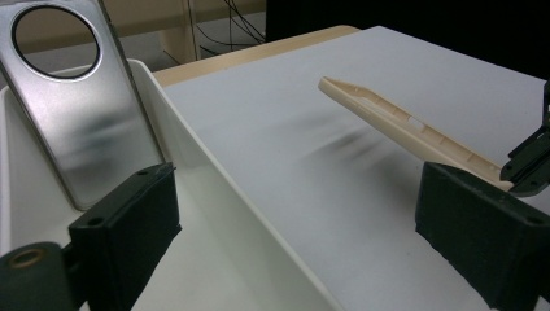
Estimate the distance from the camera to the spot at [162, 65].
Roughly 1893 mm.
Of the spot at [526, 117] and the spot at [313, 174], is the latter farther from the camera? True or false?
False
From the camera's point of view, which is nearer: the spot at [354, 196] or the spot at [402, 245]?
Going with the spot at [402, 245].
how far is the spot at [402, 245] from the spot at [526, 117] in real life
approx 303 mm
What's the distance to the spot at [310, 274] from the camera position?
It's about 109 mm away.
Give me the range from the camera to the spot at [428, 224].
Roughly 92 mm from the viewpoint.
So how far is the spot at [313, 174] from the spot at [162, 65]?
~1902 mm
